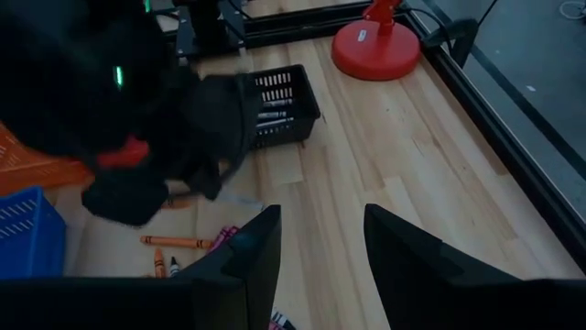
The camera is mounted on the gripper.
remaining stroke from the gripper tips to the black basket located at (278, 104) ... 358 mm
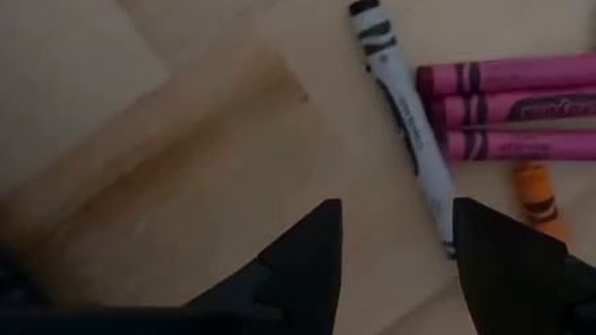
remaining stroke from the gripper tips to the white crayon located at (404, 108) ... 15 mm
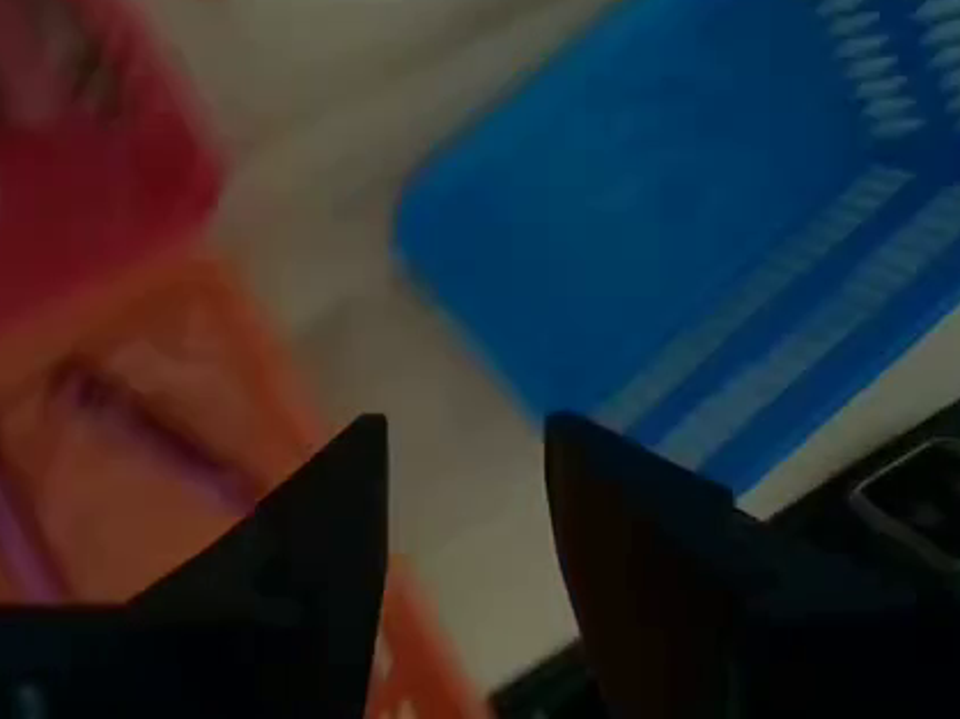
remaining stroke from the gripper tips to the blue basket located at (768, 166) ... 132 mm
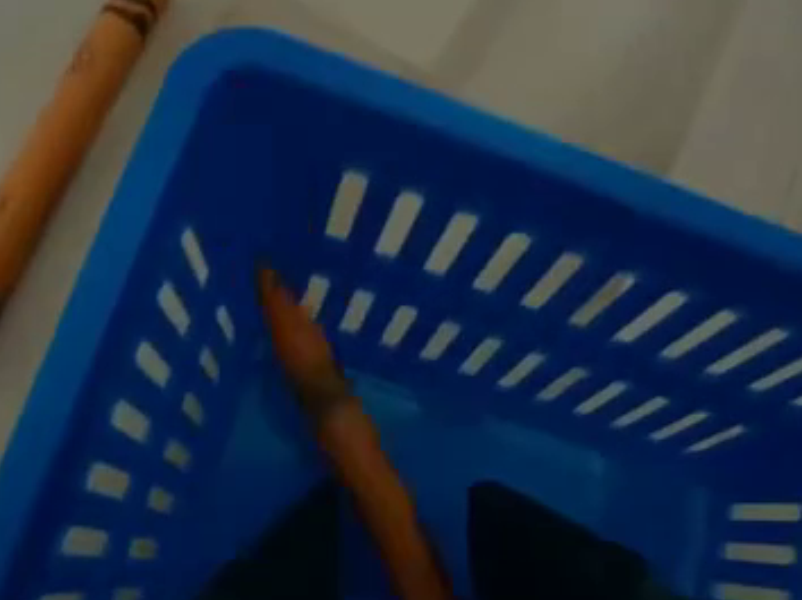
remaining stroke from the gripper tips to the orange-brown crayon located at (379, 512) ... 5 mm
